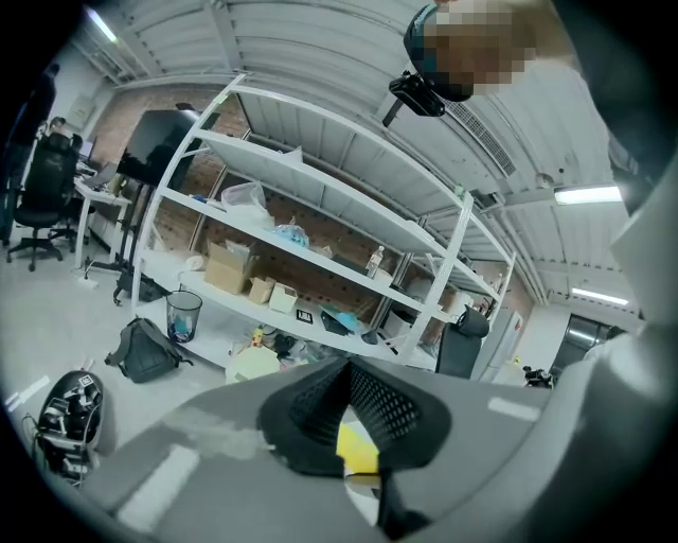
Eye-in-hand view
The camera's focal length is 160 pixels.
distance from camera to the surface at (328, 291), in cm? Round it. Close to 149 centimetres.
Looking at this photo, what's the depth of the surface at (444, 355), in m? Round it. It's 0.73 metres away.
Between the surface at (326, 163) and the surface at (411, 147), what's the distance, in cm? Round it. Best guess: 88 centimetres.
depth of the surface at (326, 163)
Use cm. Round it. Maybe 125 centimetres.
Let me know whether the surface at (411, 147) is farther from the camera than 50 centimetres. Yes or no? Yes
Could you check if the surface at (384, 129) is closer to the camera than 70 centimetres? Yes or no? No
